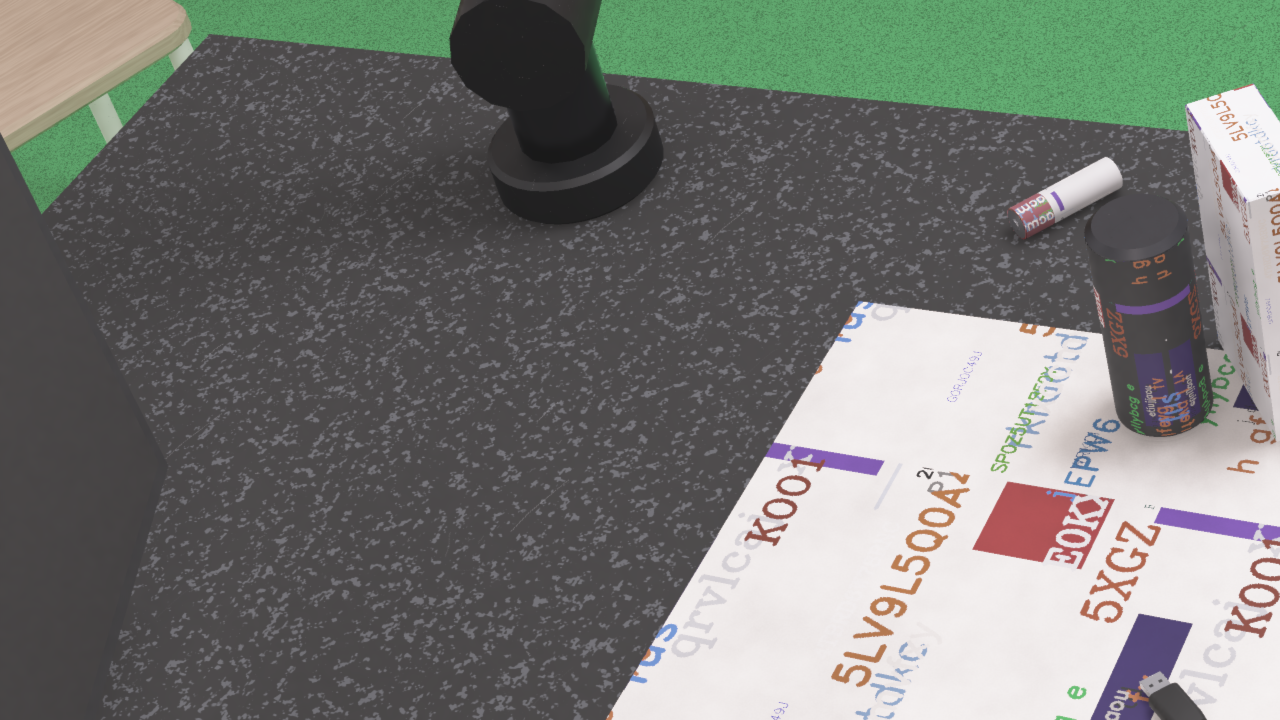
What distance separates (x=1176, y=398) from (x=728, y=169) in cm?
40.9

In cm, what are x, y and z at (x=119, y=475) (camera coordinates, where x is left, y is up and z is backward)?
(27.6, -6.1, -139.3)

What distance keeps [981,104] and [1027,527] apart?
186.5cm

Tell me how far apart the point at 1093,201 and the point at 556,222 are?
1.146 ft

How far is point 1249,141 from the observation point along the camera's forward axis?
1332mm

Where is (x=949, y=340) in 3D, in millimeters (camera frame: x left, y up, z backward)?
(-180, 11, -1530)

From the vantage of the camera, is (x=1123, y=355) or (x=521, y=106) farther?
(x=521, y=106)

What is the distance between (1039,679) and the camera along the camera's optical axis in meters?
1.322

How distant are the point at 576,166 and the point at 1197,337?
1.530ft

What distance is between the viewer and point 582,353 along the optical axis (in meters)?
1.606

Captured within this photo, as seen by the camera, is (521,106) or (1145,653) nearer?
(1145,653)

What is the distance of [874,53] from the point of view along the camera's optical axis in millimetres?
3348

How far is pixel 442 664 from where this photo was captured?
1.436 meters

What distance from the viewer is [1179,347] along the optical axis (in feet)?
4.540

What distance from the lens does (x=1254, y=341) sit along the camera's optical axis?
138.0 centimetres

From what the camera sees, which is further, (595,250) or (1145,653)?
(595,250)

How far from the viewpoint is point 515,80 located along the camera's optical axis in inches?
64.71

